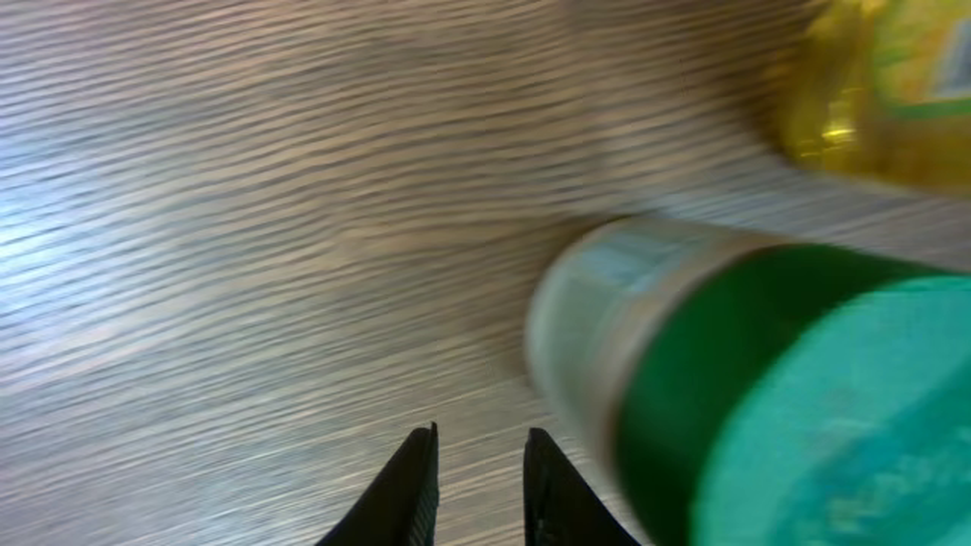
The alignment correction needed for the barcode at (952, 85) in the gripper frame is 4.2 inches right and 2.5 inches up.
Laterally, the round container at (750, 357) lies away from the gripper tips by 1.6 inches right.
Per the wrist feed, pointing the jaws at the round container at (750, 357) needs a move up.
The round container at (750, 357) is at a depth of 2.8 inches.
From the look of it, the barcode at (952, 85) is 4.3 inches from the camera.
